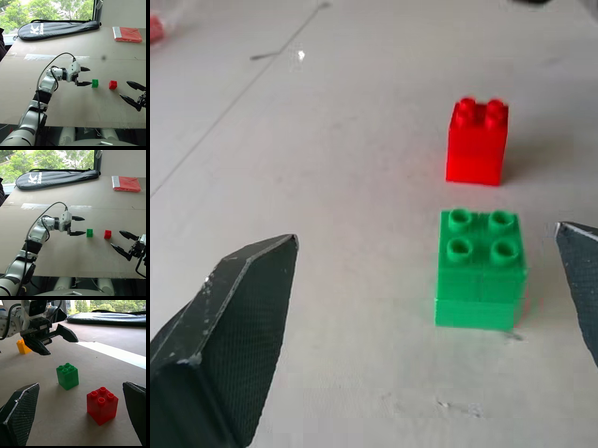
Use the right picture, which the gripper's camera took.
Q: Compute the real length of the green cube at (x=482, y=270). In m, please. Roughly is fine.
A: 0.05
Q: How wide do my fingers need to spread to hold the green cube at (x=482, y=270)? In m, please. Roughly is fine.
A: 0.03
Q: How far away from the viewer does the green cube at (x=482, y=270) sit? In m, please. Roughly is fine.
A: 0.13
